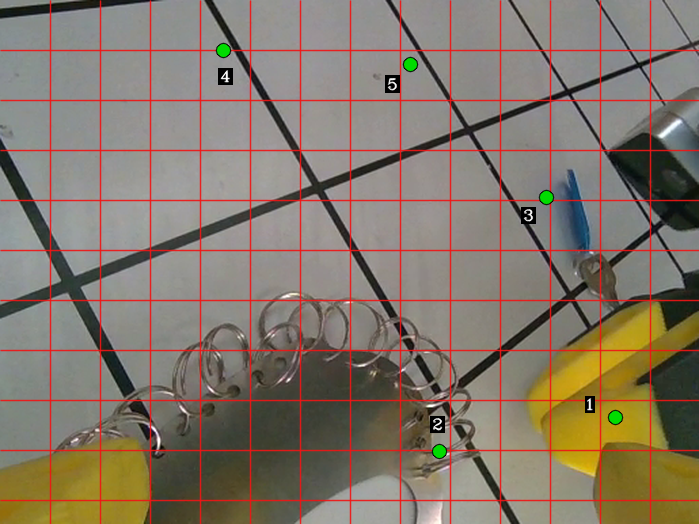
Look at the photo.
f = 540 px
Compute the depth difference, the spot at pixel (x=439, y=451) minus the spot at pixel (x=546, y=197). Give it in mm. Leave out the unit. -88
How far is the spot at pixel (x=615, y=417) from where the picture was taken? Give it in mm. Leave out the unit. 152
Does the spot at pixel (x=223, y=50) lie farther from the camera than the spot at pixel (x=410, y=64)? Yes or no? No
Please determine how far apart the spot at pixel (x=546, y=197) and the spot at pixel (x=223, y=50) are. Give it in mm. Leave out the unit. 179
